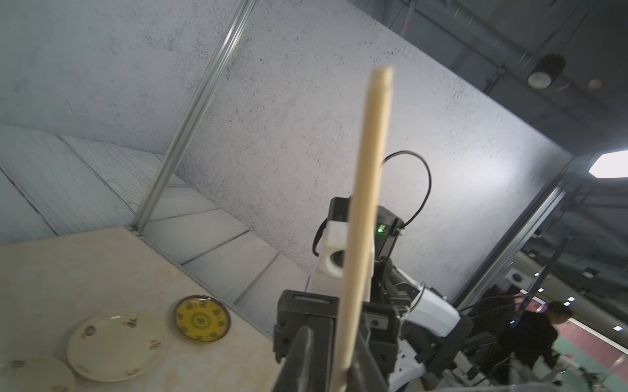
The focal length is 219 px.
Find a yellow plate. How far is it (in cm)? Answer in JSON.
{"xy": [202, 318], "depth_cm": 59.2}
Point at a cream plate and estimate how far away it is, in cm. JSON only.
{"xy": [117, 344], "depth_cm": 43.6}
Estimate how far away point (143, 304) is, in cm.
53.7
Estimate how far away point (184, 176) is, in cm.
76.1
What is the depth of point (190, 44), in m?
0.594
